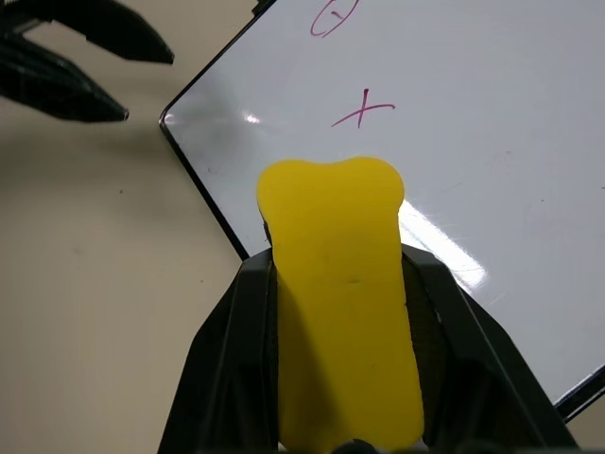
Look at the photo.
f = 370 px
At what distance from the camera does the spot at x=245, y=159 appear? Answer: I'd say 214 mm.
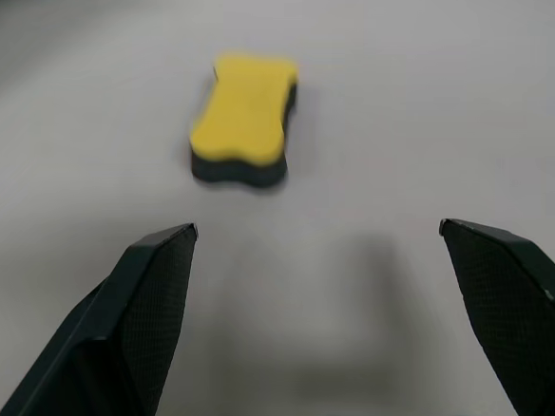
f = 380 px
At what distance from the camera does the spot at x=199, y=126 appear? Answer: I'd say 143 mm.
